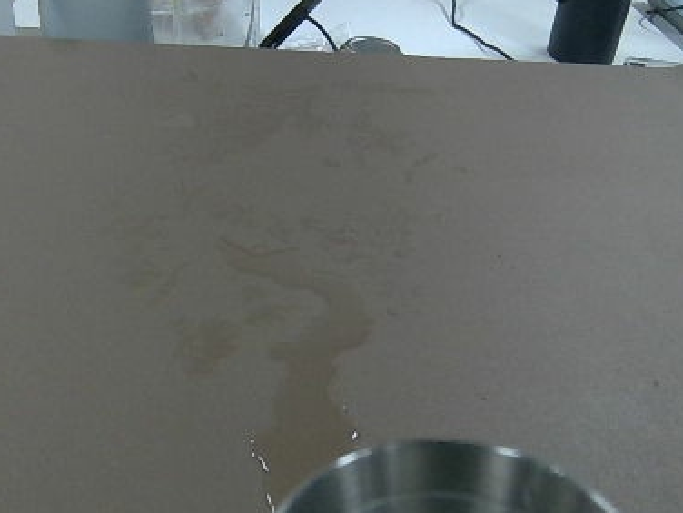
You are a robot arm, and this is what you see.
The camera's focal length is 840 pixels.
**Please report the distance between the lens and the point at <596, 151>.**
47.3 centimetres

**The point at <598, 111> is how far from the camera?**
52.0 centimetres

**camera to the point at <504, 206> distance pls**
41.2 centimetres

**Can you tell how far the point at <640, 331> is from the camera?**
33.9 centimetres

**Depth-wise, which is further back, the point at <26, 79> or the point at <424, 481>?**
the point at <26, 79>

